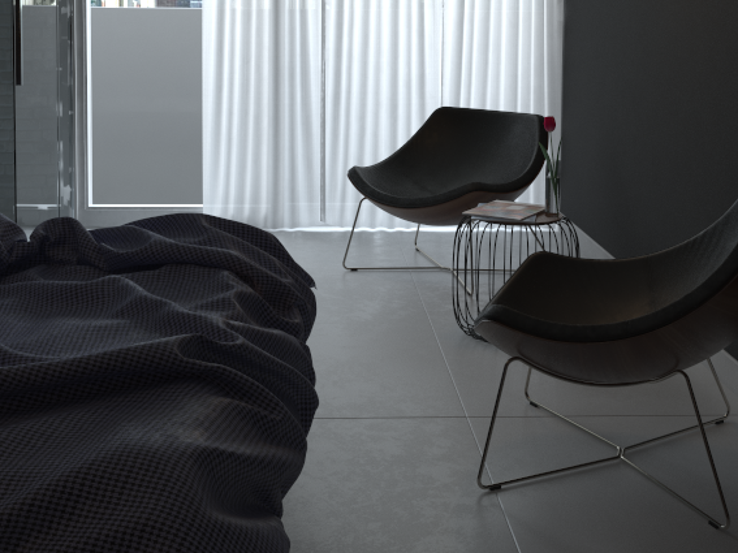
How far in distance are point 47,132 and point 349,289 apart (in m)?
1.63

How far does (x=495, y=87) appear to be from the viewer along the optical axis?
19.1ft

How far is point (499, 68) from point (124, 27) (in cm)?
194

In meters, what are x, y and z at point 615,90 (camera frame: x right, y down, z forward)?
(1.06, -0.79, 4.88)

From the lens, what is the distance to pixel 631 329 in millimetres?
2673

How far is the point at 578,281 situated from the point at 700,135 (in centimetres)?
85

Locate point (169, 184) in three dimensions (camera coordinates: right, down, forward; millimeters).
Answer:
(-1040, -480, 5994)

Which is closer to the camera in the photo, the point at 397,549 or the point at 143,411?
the point at 143,411

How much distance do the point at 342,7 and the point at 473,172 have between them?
44.9 inches

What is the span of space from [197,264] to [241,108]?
321 centimetres

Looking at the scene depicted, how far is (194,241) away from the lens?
2811 mm

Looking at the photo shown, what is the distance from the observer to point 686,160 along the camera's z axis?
158 inches

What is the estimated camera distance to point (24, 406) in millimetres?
2003

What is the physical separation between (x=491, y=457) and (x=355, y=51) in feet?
10.3

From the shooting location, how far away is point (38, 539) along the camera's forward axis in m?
1.71

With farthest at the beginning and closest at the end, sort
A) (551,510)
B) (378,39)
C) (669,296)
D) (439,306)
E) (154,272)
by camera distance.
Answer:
(378,39) > (439,306) > (669,296) > (551,510) > (154,272)

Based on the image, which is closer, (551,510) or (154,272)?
(154,272)

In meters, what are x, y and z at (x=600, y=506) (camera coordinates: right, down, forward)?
(0.55, 0.54, 2.86)

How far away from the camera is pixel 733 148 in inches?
140

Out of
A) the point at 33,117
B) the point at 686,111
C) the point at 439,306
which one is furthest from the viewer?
the point at 33,117

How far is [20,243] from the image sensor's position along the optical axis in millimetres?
2761

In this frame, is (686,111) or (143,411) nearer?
(143,411)

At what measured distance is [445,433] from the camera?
3.29 metres
